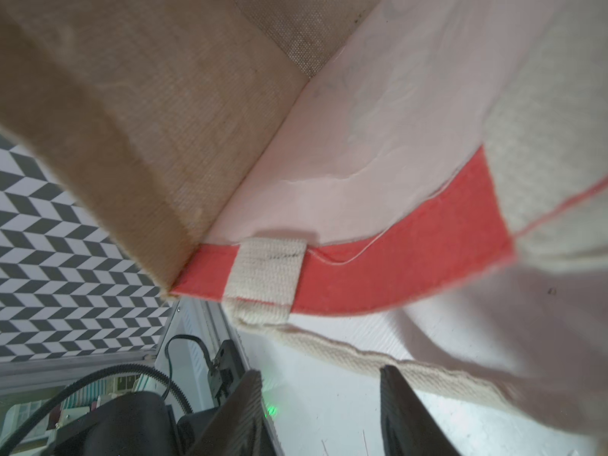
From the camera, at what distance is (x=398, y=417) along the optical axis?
7.0 cm

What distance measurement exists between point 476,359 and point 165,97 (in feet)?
0.65

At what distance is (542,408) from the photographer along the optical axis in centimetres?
11.9

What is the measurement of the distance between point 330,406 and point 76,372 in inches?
19.44

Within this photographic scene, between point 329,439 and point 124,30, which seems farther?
point 329,439

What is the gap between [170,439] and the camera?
189mm

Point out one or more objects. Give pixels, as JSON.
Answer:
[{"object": "rope handle", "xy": [336, 352]}]

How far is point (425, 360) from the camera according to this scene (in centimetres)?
15.4

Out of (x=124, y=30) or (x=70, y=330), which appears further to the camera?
(x=70, y=330)

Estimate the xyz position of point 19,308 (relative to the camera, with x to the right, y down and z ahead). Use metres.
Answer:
(-0.426, 0.112, 0.360)

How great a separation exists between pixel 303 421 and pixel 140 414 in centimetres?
12.8

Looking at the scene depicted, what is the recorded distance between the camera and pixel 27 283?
1.149 ft

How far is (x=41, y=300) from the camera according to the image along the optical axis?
1.219 ft

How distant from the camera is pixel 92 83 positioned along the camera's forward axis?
89 mm

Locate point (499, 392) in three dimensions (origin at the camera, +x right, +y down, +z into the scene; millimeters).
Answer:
(96, 76, 129)

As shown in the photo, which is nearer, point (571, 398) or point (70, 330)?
point (571, 398)

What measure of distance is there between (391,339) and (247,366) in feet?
0.56

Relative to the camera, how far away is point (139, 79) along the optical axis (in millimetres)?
103
